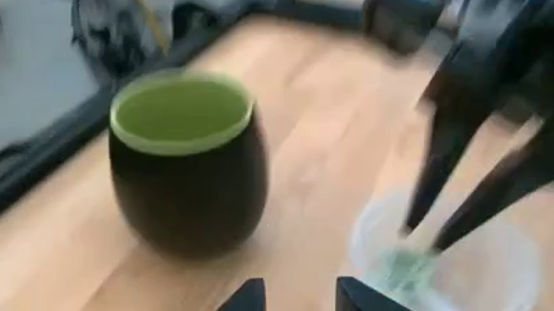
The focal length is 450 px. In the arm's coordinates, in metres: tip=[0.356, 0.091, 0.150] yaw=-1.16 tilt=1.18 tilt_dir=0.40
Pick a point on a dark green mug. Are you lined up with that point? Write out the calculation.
Dark green mug: at (190, 161)
Going straight down, the gripper lands: below the picture
Gap right in the picture: about -0.044 m
Gap up in the picture: about 0.132 m
Picture right, in the arm's axes = (cos(yaw), sin(yaw)) = (cos(-1.16), sin(-1.16)) = (0.399, -0.917)
Picture up, in the arm's axes = (-sin(yaw), cos(yaw)) = (0.917, 0.399)
Move = gap right * picture right + gap up * picture up = -0.044 * (0.399, -0.917) + 0.132 * (0.917, 0.399) = (0.103, 0.093) m
New position = tip + move = (0.356, 0.091) + (0.103, 0.093) = (0.459, 0.184) m
Length of the move = sqrt(0.103^2 + 0.093^2) = 0.139 m
Lined up (within 0.02 m)? 0.139 >= 0.02, so no
